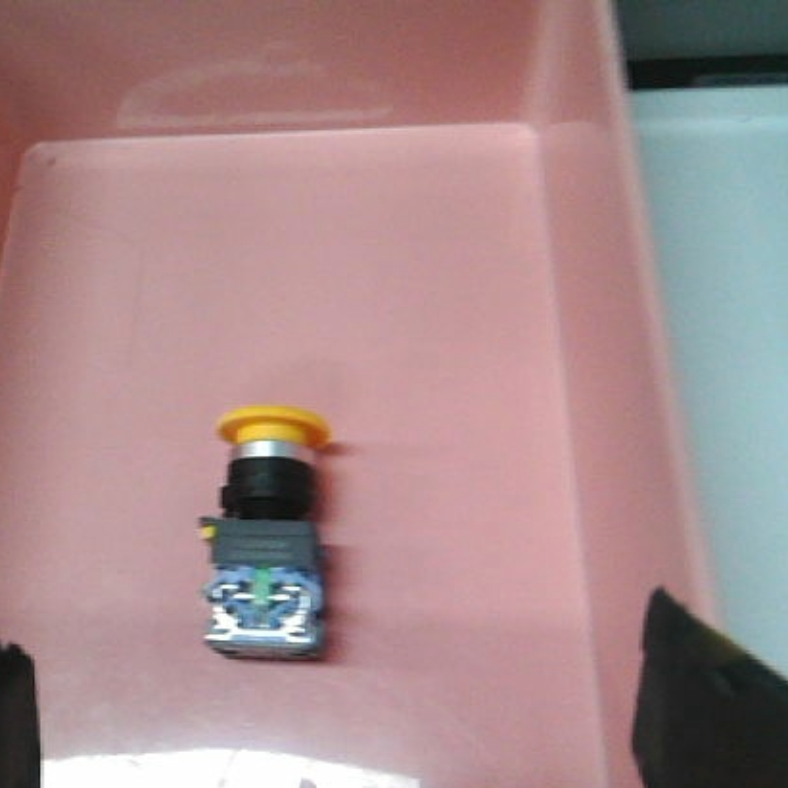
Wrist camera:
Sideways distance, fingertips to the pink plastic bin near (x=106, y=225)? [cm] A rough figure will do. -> 9 centimetres left
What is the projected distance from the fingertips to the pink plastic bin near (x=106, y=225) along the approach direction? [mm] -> Approximately 293 millimetres
